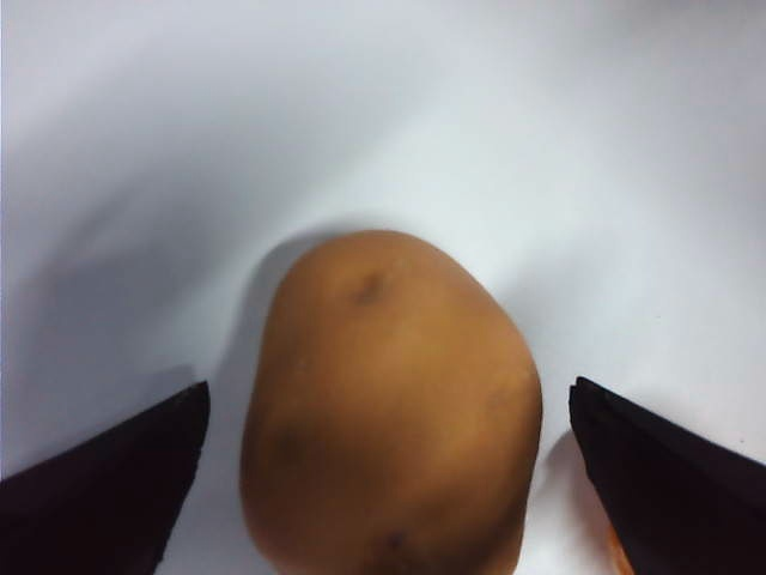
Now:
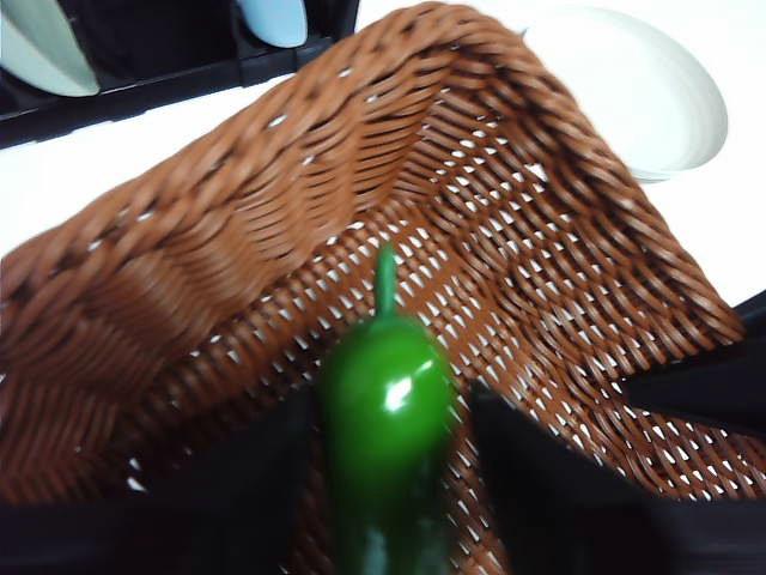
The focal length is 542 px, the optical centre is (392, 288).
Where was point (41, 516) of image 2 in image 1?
on the gripper
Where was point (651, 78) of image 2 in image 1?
out of view
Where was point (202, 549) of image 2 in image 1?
on the gripper
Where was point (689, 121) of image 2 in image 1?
out of view
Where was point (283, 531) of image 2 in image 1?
on the gripper
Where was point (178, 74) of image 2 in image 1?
out of view
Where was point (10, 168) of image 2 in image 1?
out of view
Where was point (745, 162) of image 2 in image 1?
out of view
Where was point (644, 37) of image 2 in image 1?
out of view
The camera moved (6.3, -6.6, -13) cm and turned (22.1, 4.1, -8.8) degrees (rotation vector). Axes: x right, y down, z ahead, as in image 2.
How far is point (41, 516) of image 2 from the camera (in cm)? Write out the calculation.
Match in image 1: it moves with the camera, so can't triangulate
Depth by eye ≈ 5.6 cm
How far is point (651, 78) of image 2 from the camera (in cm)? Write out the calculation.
Match in image 1: out of view, so can't triangulate
Depth by eye ≈ 54.6 cm
